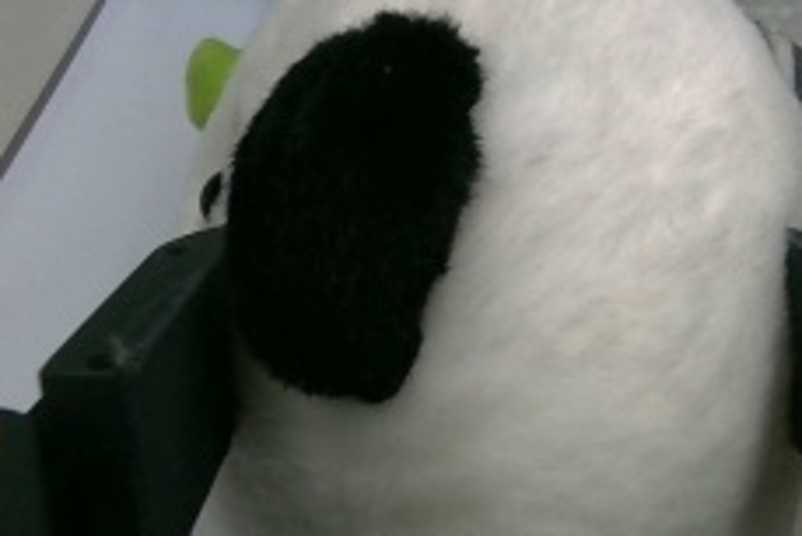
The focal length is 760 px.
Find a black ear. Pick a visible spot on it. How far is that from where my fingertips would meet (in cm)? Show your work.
Where the fingertips would meet: pixel (502, 275), depth ≈ 11.4 cm
Black ear: pixel (358, 148), depth ≈ 7.7 cm
Forward = object depth - fingertip depth = 7.7 - 11.4 = -3.7 cm
Right of the fingertips ≈ -1.8 cm
Down from the fingertips ≈ -1.5 cm
Total distance = √(forward² + right² + down²) = √((-3.7)² + (-1.8)² + (-1.5)²) = 4.4 cm
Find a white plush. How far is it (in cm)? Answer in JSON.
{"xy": [548, 502], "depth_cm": 7.9}
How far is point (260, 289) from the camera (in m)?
0.08
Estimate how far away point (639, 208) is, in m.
0.08
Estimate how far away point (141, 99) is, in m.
0.30
